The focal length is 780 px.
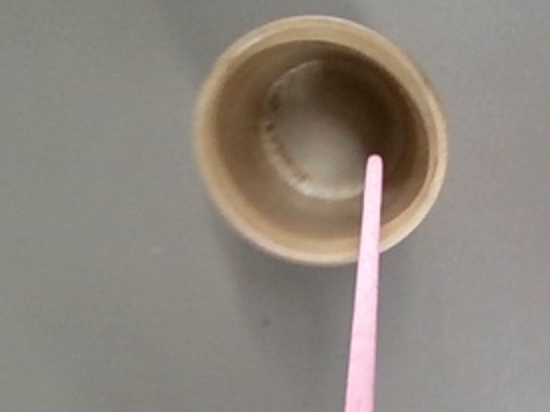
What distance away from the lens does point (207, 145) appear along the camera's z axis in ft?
0.882

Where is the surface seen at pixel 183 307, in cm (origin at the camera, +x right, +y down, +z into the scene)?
(-4.7, 5.3, 41.2)

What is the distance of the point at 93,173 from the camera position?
0.407 m

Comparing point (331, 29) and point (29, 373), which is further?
point (29, 373)

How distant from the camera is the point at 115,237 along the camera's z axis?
411 millimetres

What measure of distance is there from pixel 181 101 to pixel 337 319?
0.134 metres

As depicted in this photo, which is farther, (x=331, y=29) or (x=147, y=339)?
(x=147, y=339)

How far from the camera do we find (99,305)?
1.368 ft

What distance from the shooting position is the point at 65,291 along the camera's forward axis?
418 mm

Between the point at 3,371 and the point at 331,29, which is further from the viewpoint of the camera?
the point at 3,371

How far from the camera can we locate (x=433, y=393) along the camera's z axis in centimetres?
40.6

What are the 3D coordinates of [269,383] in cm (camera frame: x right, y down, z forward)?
(-0.3, 9.5, 41.4)

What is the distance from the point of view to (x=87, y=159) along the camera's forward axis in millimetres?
406

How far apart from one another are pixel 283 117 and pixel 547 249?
15.0 cm

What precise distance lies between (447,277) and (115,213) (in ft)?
0.562

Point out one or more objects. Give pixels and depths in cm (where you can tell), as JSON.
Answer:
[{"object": "tan cup", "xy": [321, 137], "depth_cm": 37.7}, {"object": "chopstick", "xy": [361, 347]}]

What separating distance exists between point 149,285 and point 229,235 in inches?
1.94

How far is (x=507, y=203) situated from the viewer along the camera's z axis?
0.386 metres
